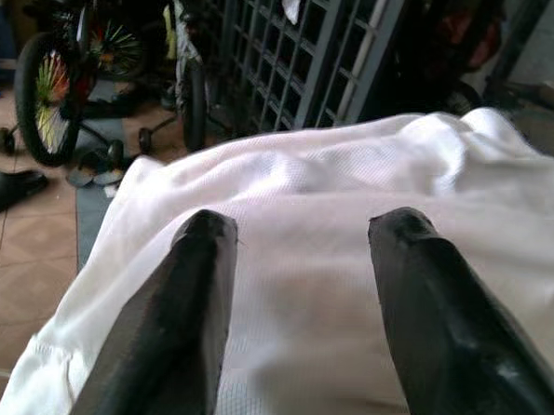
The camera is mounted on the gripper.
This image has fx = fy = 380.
the point at (x=304, y=59) z distance from camera: 45.1 inches
the point at (x=407, y=249) depth value: 3.1 inches
the point at (x=195, y=182) depth (from camera): 6.8 inches
the point at (x=258, y=212) depth (from camera): 5.4 inches
the point at (x=181, y=40) or the point at (x=284, y=351) in front: the point at (x=284, y=351)
the point at (x=105, y=163) range from camera: 49.7 inches
